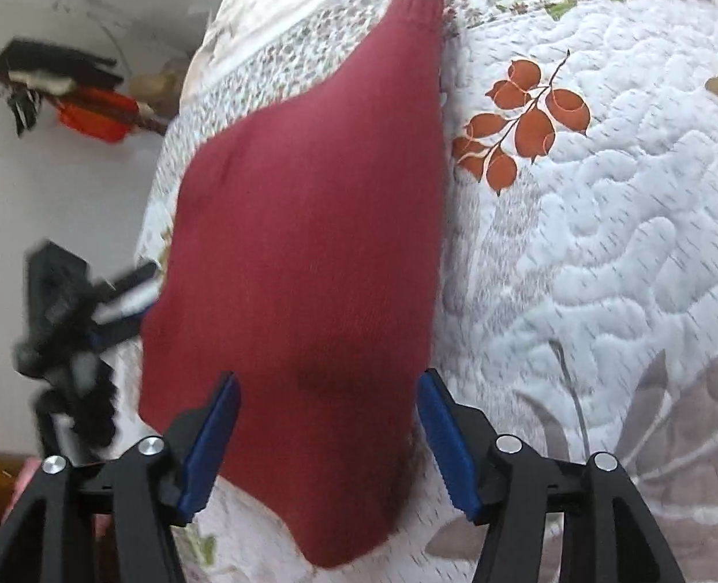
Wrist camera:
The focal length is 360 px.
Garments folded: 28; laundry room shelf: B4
Work out how far the point @ column 316, row 260 is from the camera's viewpoint. [cm] Number only.
15.7

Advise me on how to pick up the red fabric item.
Pinch a fold of the cloth gently and lift slowly so it doesn't snag or drag the bedding.

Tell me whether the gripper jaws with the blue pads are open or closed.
Open

The spot at pixel column 283, row 578 — depth? [cm] Number only.
19.6

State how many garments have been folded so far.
So far, 28 garments have been folded.

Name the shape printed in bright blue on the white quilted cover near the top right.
It's reddish-brown, not blue: a leafy sprig.

